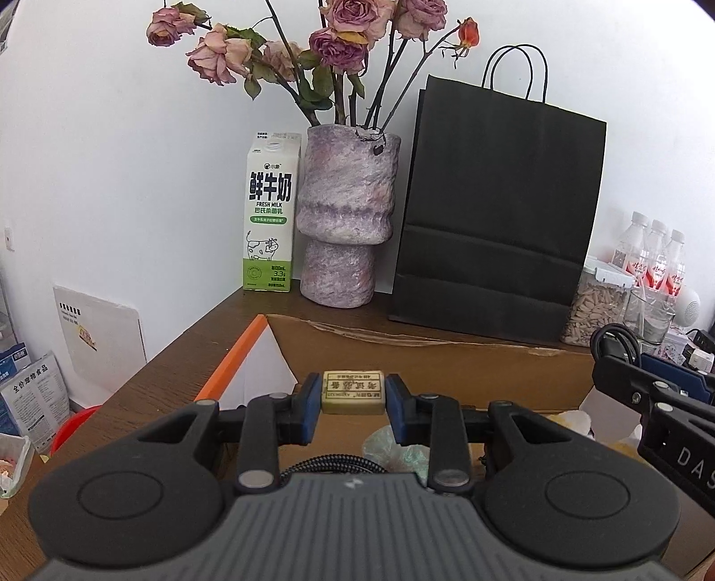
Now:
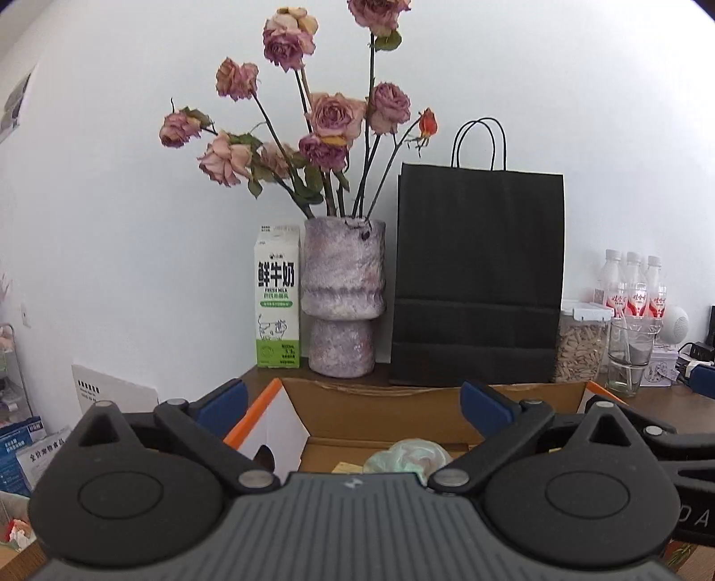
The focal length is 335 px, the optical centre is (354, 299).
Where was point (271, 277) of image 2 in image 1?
[265, 190]
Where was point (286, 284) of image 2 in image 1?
[281, 198]
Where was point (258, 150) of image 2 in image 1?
[260, 48]
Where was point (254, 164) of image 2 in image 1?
[253, 62]
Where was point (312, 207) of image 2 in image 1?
[318, 113]
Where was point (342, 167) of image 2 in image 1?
[359, 70]
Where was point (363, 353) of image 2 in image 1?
[362, 281]
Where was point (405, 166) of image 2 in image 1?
[431, 78]
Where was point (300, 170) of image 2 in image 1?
[307, 72]
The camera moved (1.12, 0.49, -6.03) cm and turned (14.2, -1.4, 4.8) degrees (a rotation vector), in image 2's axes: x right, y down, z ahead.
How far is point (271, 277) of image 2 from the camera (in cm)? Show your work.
In image 1: (265, 190)
Lens distortion: too large to triangulate
Estimated depth: about 51.4 cm
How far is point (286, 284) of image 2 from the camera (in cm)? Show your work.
In image 1: (281, 198)
Lens distortion: small
Without the rotation = (281, 198) rotated by (-14.2, 1.4, -4.8) degrees = (288, 290)
Parallax in y = 290 - 284 = 6 px, too small to triangulate
Estimated depth: about 51.7 cm
